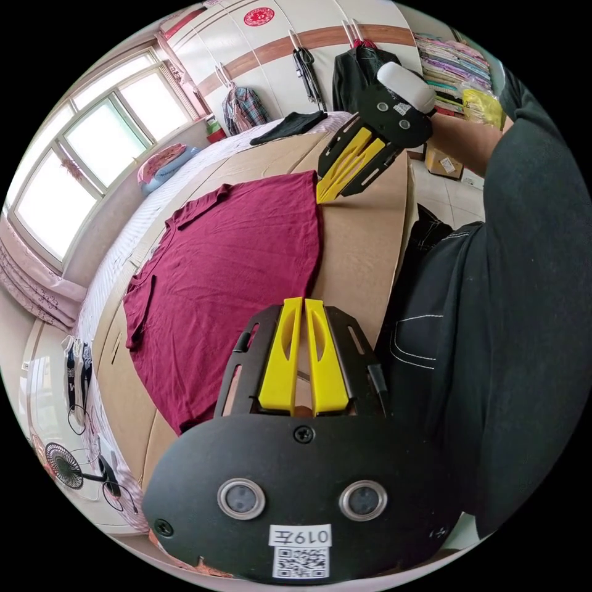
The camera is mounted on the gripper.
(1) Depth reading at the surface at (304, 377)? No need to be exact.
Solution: 22 cm, roughly.
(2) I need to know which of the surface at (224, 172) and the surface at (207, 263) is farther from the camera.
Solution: Farther: the surface at (224, 172)
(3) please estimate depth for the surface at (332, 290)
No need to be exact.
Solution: Close to 26 cm.
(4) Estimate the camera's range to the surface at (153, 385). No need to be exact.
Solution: 28 cm.
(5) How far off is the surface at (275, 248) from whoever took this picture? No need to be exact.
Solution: That's 32 cm.
